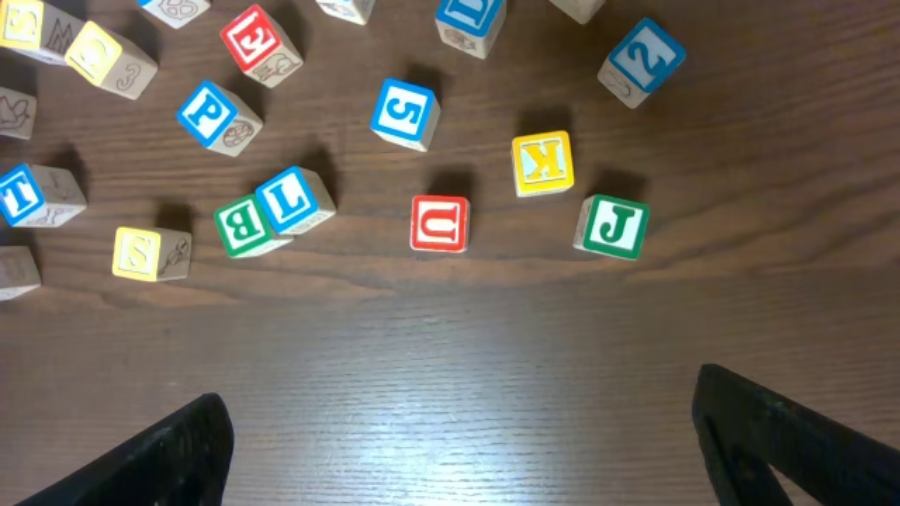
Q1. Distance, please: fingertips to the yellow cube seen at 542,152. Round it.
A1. 18 cm.

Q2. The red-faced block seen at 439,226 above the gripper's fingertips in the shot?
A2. Yes.

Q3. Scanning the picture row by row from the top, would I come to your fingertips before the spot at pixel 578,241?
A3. No.

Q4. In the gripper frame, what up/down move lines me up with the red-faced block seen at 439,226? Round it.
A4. Down by 2 cm.

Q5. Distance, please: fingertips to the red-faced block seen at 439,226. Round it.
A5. 16 cm.

